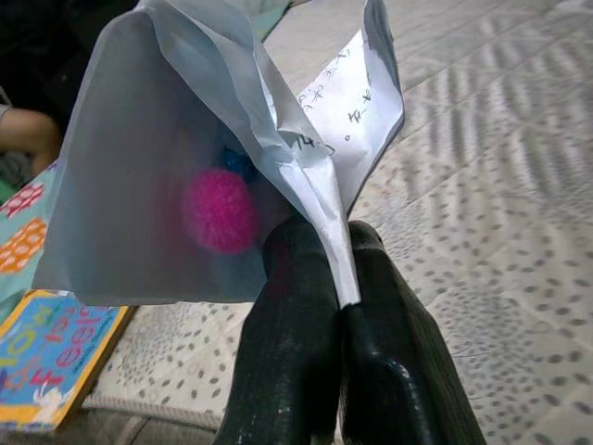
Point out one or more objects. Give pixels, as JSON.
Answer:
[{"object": "bag", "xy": [233, 149]}]

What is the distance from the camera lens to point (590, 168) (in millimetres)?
333

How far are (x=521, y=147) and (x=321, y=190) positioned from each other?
38.9 centimetres

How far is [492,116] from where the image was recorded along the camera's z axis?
1.441 ft

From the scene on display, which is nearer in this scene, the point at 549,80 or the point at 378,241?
the point at 378,241

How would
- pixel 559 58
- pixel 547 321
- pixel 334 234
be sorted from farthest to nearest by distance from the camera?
1. pixel 559 58
2. pixel 547 321
3. pixel 334 234

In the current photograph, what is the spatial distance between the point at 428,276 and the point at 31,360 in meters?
0.415

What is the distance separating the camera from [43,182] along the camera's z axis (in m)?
0.862

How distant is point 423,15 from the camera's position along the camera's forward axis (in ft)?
2.521

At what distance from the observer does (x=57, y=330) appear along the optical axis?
428 millimetres

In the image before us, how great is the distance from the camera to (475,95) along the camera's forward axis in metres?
0.483

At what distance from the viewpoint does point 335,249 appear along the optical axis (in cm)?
6.7

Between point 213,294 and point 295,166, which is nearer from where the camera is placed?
point 295,166

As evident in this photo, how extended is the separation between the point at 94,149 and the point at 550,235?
1.082 feet

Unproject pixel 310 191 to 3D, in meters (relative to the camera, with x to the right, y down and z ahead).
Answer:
(0.003, -0.006, 0.075)

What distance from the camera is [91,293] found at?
7.9cm

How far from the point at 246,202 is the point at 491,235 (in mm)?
283

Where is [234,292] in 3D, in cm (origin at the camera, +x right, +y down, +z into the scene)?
(-1.7, 2.1, 10.9)
